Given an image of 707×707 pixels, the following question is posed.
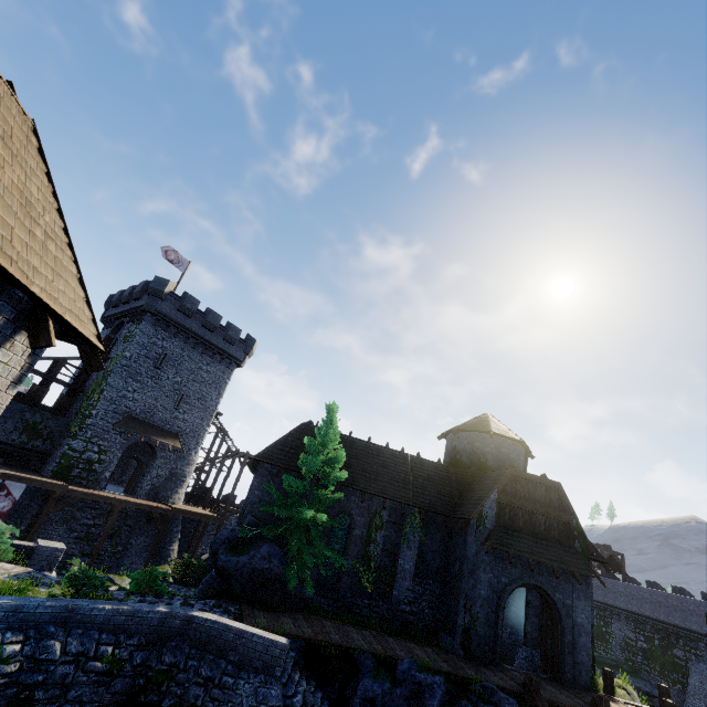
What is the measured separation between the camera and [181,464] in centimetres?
3152

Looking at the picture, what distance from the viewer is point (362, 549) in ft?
64.1

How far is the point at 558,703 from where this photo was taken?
44.9 ft

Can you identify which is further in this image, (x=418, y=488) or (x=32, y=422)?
(x=32, y=422)

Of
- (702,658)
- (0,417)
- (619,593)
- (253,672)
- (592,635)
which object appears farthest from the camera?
(619,593)

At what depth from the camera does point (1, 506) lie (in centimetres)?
2061

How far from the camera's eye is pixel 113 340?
31.0m

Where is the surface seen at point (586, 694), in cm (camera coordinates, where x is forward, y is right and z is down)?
(1591, 1046, 1533)

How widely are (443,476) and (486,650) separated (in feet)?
28.8

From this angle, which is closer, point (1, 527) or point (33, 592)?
point (33, 592)

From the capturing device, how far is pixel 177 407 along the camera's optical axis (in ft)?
103

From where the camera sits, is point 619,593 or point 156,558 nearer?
point 156,558

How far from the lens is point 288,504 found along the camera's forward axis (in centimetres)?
1734

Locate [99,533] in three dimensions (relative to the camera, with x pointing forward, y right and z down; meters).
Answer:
(25.94, -18.60, 13.17)

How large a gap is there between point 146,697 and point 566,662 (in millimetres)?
17763

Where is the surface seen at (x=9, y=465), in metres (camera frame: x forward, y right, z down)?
(24.39, -23.74, 7.74)

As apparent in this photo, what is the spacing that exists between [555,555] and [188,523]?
31.4 metres

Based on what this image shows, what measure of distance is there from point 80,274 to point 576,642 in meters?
24.5

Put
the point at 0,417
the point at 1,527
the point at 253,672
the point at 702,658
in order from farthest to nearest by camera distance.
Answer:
the point at 702,658 > the point at 0,417 > the point at 1,527 > the point at 253,672

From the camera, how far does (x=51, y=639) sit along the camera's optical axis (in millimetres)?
8219

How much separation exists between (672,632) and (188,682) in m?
45.4

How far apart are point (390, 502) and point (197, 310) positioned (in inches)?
963

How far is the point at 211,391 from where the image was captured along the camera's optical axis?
34344 millimetres
